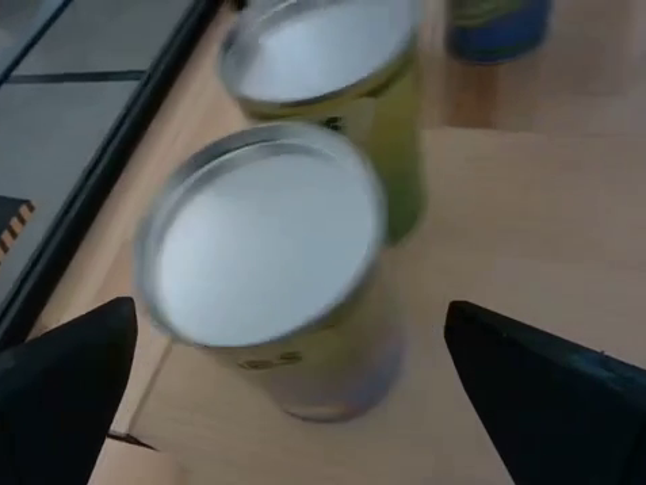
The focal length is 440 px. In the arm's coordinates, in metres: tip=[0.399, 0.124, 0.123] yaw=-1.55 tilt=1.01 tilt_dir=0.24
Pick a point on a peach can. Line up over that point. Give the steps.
Peach can: pixel (266, 258)
Where the gripper would land: (302, 325)
Offset right in the picture ≈ -0.006 m
Offset up in the picture ≈ 0.013 m
Picture right, in the arm's axes = (cos(yaw), sin(yaw)) = (cos(-1.55), sin(-1.55)) = (0.021, -1.000)
Picture up, in the arm's axes = (-sin(yaw), cos(yaw)) = (1.000, 0.021)
Move = offset right * picture right + offset up * picture up = -0.006 * (0.021, -1.000) + 0.013 * (1.000, 0.021) = (0.013, 0.006) m
Target = tip + move = (0.399, 0.124) + (0.013, 0.006) = (0.412, 0.130) m
Length of the move = sqrt(0.013^2 + 0.006^2) = 0.014 m
Lined up before moving (within 0.02 m)? 0.014 < 0.02, so yes
